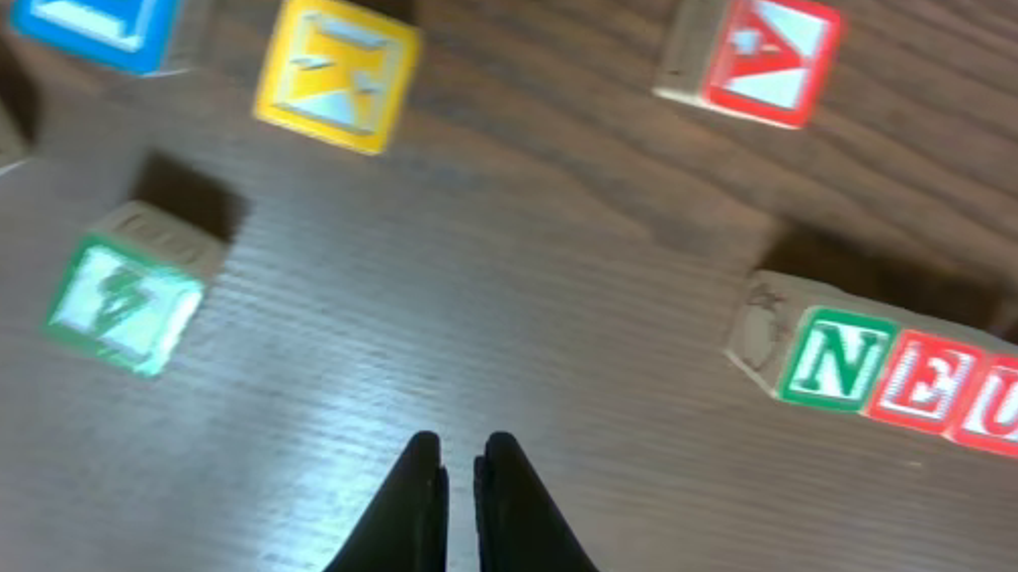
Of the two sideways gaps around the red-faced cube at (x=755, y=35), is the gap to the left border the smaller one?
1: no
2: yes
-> 1
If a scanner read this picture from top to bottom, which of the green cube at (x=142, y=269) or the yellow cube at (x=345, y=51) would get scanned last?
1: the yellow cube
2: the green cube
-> 2
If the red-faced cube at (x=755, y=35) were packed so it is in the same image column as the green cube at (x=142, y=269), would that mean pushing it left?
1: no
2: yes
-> 2
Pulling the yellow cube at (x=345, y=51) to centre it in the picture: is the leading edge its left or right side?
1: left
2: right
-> 2
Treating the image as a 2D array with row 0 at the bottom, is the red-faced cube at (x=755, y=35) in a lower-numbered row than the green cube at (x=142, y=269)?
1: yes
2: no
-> 2
